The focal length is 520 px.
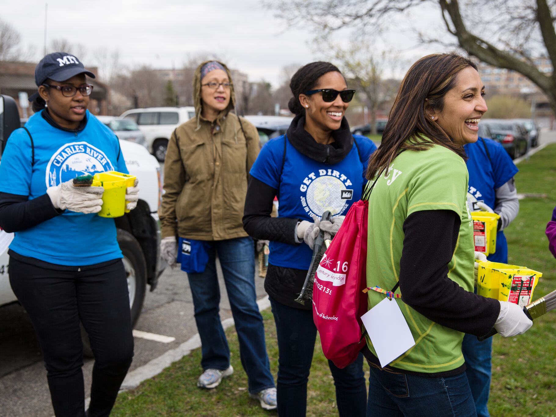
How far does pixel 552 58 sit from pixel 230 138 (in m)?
14.6

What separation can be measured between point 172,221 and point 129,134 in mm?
17376

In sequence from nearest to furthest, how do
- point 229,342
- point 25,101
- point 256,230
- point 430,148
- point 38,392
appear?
point 430,148
point 256,230
point 38,392
point 229,342
point 25,101

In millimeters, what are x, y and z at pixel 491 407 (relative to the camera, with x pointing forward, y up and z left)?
(3250, -1243, -1332)

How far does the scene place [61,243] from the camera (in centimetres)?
256

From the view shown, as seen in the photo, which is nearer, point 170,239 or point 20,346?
point 170,239

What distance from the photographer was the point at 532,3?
15.4m

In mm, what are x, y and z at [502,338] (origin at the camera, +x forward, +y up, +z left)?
(4275, -1064, -1838)

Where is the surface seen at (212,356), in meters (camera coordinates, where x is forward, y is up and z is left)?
(3.58, -1.02, 0.45)

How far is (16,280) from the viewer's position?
2.54 metres

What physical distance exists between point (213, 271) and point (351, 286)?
6.44 ft

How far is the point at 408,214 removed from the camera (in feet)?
4.83

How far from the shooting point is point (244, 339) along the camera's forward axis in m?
3.33

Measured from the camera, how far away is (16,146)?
2.48 metres

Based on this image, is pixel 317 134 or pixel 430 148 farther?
pixel 317 134

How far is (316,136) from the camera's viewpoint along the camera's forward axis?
8.53ft

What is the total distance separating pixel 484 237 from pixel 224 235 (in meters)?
1.59

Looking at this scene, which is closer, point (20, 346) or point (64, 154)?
point (64, 154)

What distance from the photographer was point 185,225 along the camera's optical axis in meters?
3.44

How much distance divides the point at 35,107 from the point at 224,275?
1555 mm

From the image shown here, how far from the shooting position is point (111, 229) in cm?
278

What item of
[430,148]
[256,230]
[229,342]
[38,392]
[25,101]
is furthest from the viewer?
[25,101]

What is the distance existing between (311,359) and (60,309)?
1.24 meters
